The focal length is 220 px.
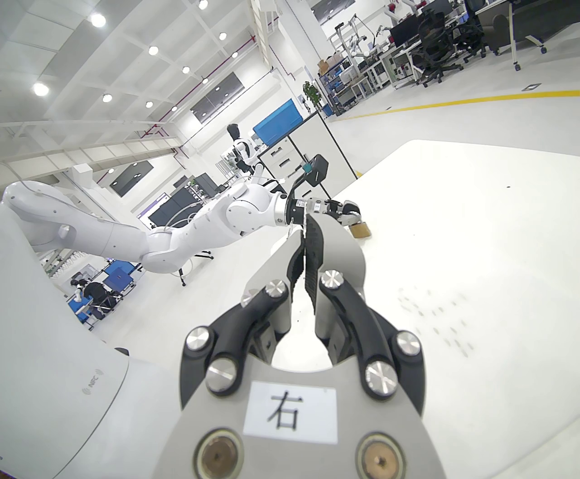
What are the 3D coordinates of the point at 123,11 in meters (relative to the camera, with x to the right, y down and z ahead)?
(-2.363, -2.942, 2.551)

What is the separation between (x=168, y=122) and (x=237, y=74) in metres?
2.374

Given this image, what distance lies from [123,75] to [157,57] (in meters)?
0.751

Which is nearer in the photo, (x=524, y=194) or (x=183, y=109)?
(x=524, y=194)

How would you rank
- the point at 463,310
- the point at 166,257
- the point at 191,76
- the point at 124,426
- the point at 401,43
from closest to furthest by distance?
the point at 463,310, the point at 124,426, the point at 166,257, the point at 401,43, the point at 191,76

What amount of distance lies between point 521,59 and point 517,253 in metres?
3.518

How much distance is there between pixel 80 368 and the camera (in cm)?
28.5

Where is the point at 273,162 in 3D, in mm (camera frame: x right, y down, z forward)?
(-205, -644, 2133)

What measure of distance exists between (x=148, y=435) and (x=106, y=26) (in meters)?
4.504

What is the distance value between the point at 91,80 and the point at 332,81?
16.322ft

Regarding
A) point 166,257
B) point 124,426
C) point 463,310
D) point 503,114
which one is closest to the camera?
point 463,310

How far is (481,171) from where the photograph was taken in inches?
15.37

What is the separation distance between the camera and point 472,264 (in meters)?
0.280

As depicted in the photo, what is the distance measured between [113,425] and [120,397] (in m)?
0.039

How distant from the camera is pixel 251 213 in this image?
0.464 meters

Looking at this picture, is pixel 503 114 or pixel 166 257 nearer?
pixel 166 257

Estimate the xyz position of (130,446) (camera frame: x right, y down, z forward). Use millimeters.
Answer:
(-241, 317, 270)

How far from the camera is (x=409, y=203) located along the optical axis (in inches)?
18.05

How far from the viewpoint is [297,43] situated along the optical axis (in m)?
4.879

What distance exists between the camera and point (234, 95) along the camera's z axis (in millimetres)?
6094

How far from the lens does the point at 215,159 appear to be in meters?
6.273

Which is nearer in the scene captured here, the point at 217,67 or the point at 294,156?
the point at 294,156

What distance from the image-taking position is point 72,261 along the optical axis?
14.353 ft
